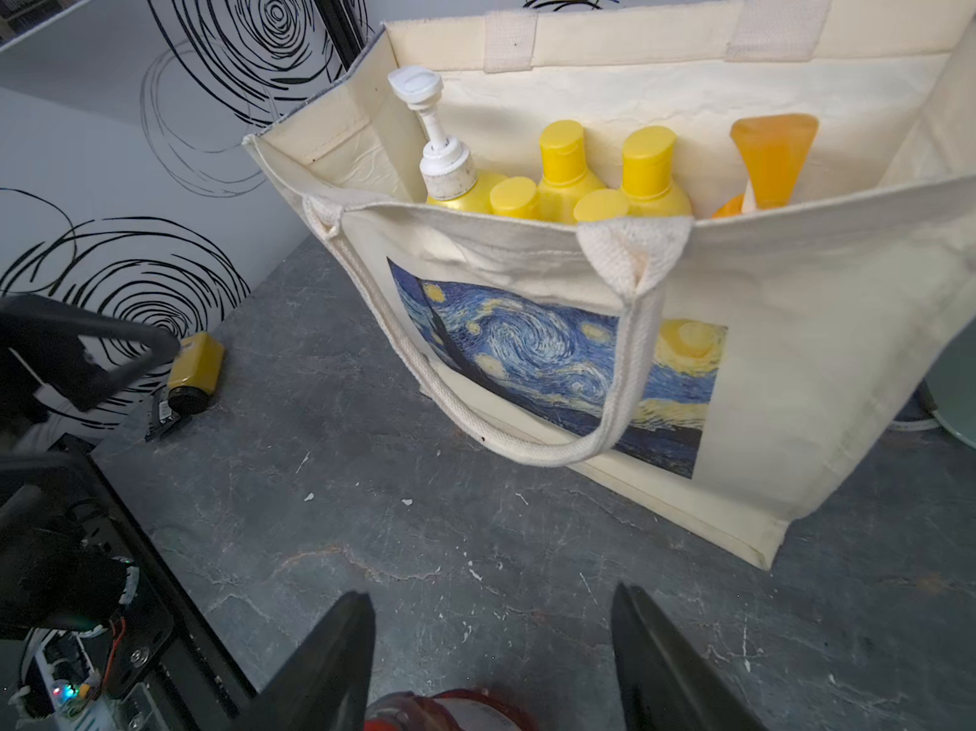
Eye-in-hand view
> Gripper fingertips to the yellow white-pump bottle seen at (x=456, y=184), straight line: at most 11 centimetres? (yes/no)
no
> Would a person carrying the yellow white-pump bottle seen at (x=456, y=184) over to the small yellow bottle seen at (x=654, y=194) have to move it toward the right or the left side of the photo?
right
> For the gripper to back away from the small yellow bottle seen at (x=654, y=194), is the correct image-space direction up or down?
down
